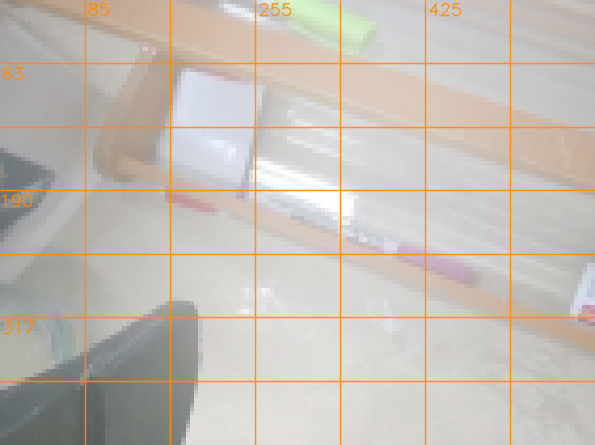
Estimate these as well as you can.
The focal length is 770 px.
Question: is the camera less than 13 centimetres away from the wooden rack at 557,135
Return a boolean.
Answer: False

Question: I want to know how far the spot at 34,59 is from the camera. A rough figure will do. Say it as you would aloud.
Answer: Forty-two centimetres.

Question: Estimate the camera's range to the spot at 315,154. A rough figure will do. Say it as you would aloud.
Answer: Forty-five centimetres.

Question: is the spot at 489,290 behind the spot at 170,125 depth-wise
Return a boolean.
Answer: False

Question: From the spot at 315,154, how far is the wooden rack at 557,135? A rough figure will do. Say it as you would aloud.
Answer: Twenty-one centimetres.

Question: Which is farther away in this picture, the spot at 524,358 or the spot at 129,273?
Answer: The spot at 129,273.

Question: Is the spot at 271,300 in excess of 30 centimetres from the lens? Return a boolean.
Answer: True

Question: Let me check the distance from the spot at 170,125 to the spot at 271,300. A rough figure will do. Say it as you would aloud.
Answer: Twelve centimetres.

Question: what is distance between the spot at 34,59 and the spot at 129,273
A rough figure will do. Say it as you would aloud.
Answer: Thirteen centimetres.

